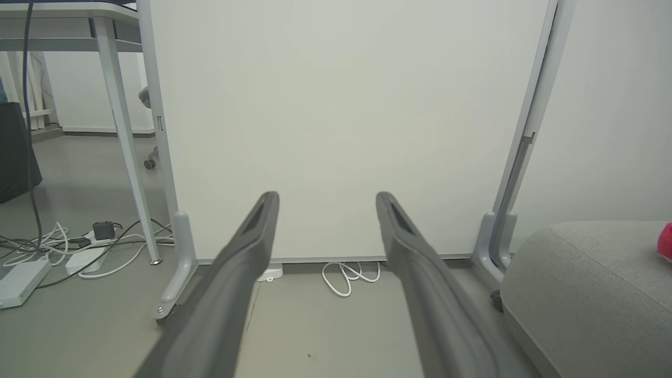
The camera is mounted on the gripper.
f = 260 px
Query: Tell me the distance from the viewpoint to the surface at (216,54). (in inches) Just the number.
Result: 23.8
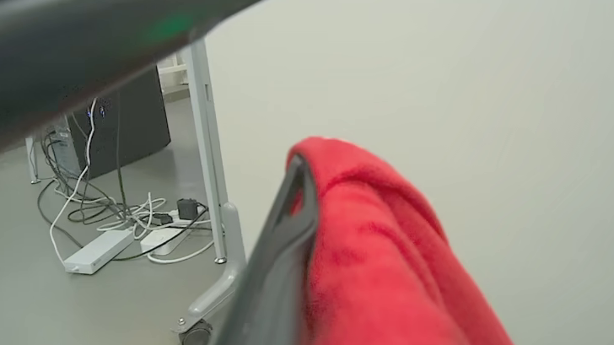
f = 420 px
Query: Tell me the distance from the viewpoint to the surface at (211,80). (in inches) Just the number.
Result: 33.0
